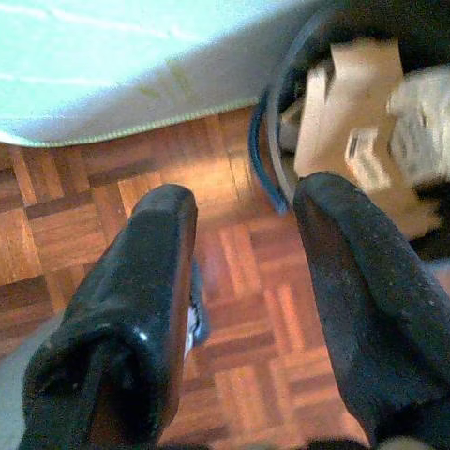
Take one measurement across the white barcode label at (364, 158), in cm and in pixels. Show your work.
True size ≈ 9.0 cm
Edges: (357, 128), (372, 190)
Size in the image = sqrt((372 - 357)^2 + (190 - 128)^2) = 64 px
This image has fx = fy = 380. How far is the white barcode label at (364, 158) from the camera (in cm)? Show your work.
Depth = focal length * true size / size in the image = 380 * 9.0 / 64 = 53.4 cm
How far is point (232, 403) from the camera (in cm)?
70.5
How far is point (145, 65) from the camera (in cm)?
41.9
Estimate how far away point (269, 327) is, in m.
0.70
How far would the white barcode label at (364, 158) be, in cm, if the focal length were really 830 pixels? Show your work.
Depth = focal length * true size / size in the image = 830 * 9.0 / 64 = 116.7 cm
